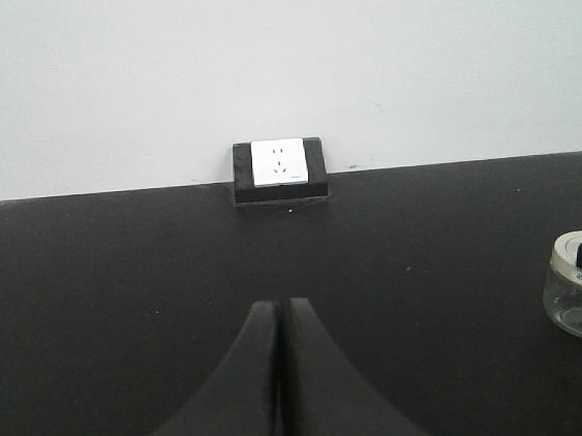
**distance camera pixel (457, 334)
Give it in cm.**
50.3 cm

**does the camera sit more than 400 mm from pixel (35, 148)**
Yes

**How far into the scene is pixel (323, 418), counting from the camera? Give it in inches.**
2.8 in

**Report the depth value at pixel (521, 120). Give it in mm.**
861 mm

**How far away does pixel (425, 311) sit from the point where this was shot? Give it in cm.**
53.6 cm

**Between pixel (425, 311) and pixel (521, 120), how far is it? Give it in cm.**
48.5 cm

